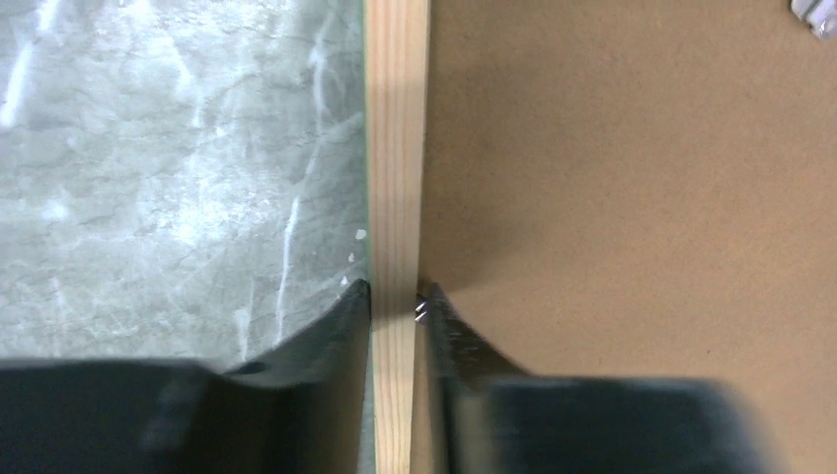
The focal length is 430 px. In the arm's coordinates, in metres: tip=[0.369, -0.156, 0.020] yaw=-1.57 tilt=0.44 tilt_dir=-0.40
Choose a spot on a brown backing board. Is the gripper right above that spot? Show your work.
Brown backing board: at (629, 211)
Spot straight below the gripper: (399, 289)
Error right in the picture ≈ 0.080 m
Error up in the picture ≈ 0.026 m
Picture right, in the arm's axes = (cos(yaw), sin(yaw)) = (cos(-1.57), sin(-1.57)) = (0.001, -1.000)
Picture up, in the arm's axes = (-sin(yaw), cos(yaw)) = (1.000, 0.001)
Move = error right × picture right + error up × picture up = 0.080 × (0.001, -1.000) + 0.026 × (1.000, 0.001) = (0.026, -0.080) m
New position = tip + move = (0.369, -0.156) + (0.026, -0.080) = (0.395, -0.236) m
Length of the move = √(0.026² + (-0.080)²) = 0.084 m
Lined up (within 0.02 m)? 0.084 ≥ 0.02, so no
